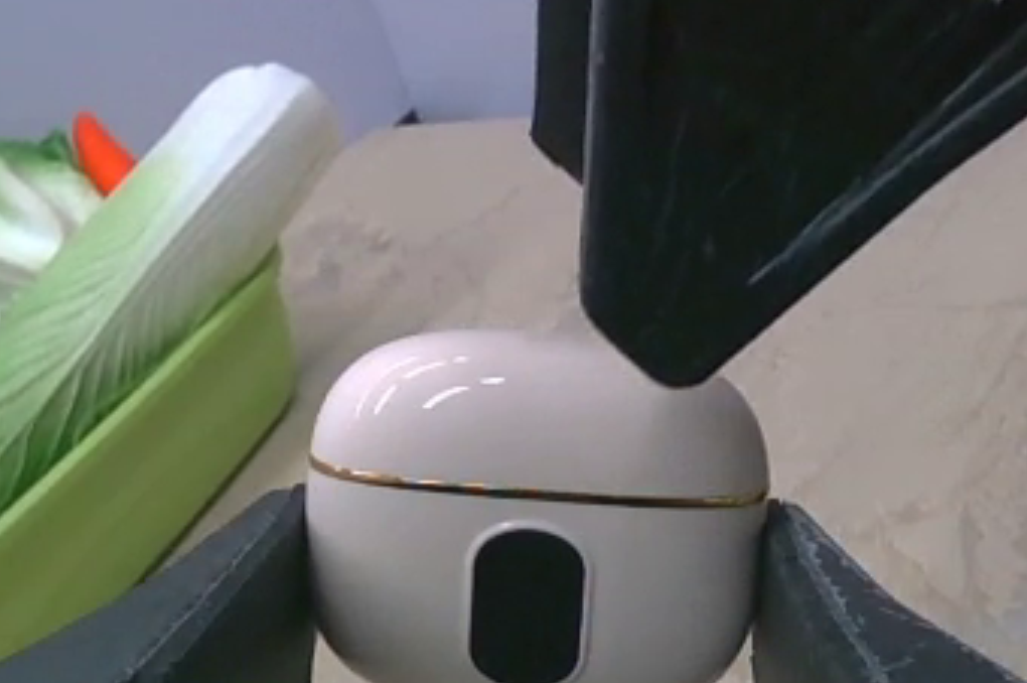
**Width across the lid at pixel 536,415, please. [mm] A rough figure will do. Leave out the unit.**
18

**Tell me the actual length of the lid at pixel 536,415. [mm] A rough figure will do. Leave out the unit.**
50

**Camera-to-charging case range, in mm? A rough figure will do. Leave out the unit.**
127

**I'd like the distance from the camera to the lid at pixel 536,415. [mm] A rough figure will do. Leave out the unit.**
129

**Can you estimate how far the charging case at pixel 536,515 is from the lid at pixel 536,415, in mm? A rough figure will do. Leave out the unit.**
11

